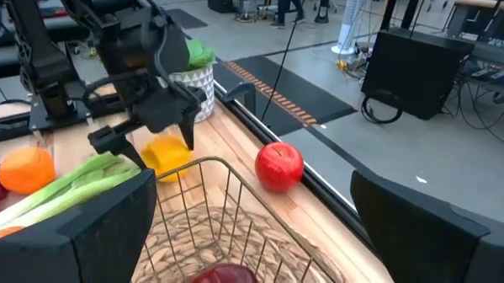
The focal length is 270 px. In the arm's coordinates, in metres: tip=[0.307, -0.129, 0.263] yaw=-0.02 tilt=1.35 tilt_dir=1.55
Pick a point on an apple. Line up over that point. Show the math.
Apple: at (278, 160)
Spot straight below the gripper: below the picture
Offset right in the picture ≈ 0.062 m
Offset up in the picture ≈ 0.256 m
Picture right, in the arm's axes = (cos(yaw), sin(yaw)) = (cos(-0.02), sin(-0.02)) = (1.000, -0.020)
Picture up, in the arm's axes = (-sin(yaw), cos(yaw)) = (0.020, 1.000)
Move = offset right × picture right + offset up × picture up = 0.062 × (1.000, -0.020) + 0.256 × (0.020, 1.000) = (0.067, 0.255) m
Target = tip + move = (0.307, -0.129) + (0.067, 0.255) = (0.374, 0.126) m
Distance to move = √(0.067² + 0.255²) = 0.264 m
Lined up before the move (within 0.02 m)? 0.264 ≥ 0.02, so no
